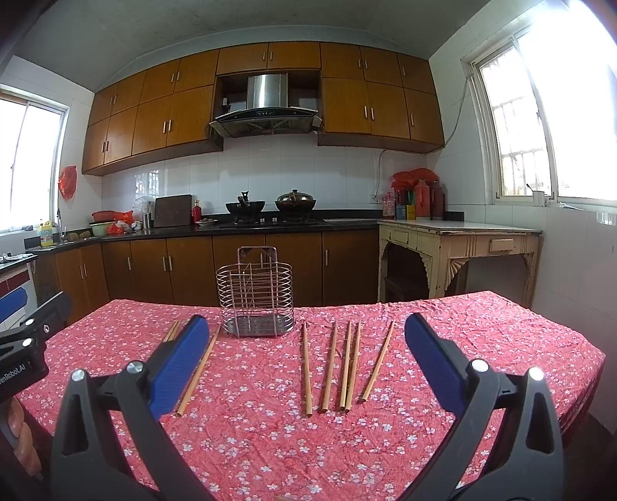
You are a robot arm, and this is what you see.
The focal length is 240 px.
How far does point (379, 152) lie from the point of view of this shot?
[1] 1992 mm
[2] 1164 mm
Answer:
[1] 1992 mm
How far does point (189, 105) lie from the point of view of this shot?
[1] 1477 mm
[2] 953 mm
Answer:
[1] 1477 mm
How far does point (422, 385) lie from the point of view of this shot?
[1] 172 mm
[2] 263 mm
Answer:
[2] 263 mm
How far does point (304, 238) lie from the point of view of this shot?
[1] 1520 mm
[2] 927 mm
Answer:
[1] 1520 mm
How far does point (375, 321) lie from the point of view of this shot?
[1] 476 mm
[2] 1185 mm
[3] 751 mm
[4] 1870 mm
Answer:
[1] 476 mm
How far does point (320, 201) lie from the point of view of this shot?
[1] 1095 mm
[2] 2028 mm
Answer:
[2] 2028 mm
